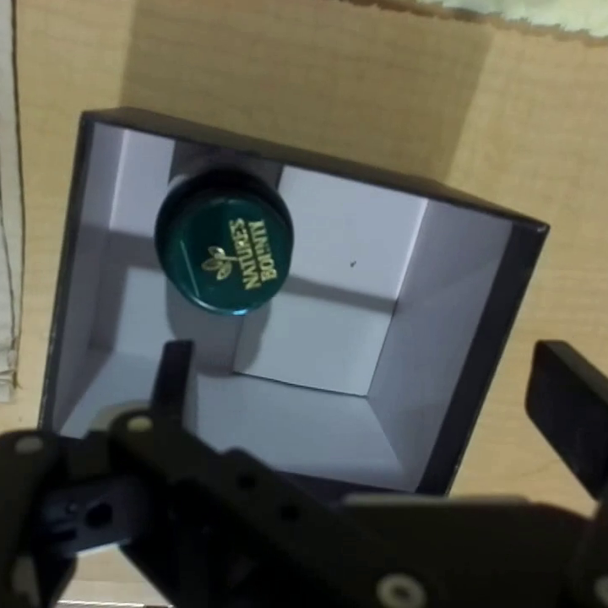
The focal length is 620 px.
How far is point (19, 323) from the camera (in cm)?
30.6
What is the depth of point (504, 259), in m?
0.220
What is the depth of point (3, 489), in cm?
9.6
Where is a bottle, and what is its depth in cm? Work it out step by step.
Pixel: (224, 226)
Edges: (160, 207), (288, 271)
Span in the image = √((288 − 160)² + (271 − 207)²) = 143 px
Real span ≈ 4.7 cm
Depth = focal length × real span ÷ span in the image = 620 × 4.7 ÷ 143 = 20.4 cm
